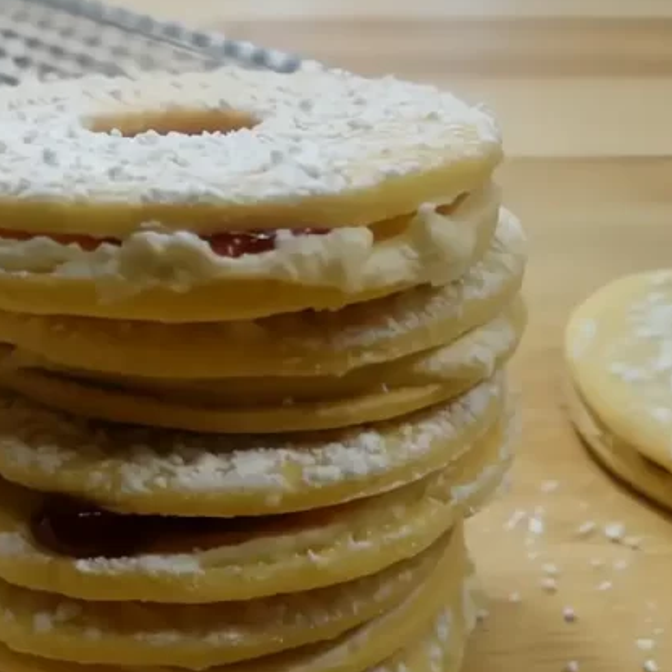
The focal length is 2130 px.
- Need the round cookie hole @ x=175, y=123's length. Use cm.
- Roughly 1.9 centimetres.
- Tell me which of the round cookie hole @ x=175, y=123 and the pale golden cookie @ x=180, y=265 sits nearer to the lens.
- The pale golden cookie.
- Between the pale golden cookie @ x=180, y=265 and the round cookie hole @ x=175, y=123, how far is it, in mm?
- Roughly 46 millimetres.
